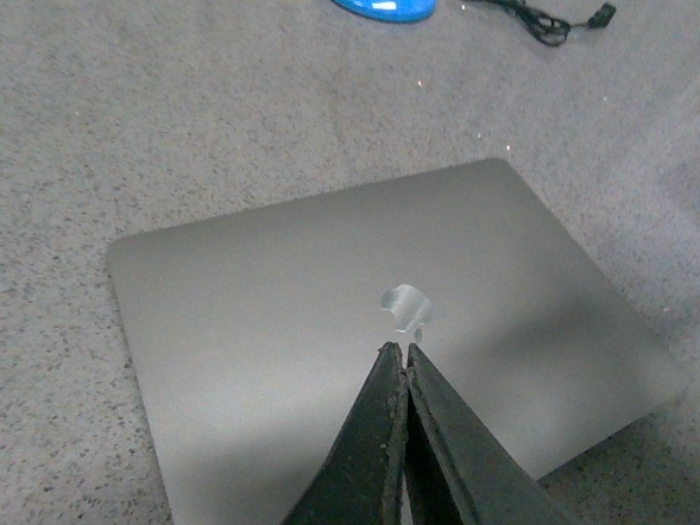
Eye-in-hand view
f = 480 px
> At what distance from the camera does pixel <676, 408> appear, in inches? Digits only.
11.5
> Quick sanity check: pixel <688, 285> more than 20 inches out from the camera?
Nope
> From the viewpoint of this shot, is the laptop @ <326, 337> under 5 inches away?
Nope
